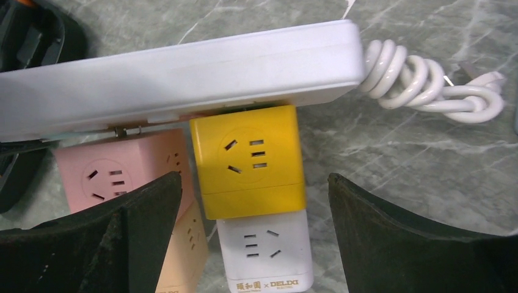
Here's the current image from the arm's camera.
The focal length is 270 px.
(1) How far is the fingertip position from the yellow cube plug? Tell me briefly.
Solution: Looks like 2.2 centimeters.
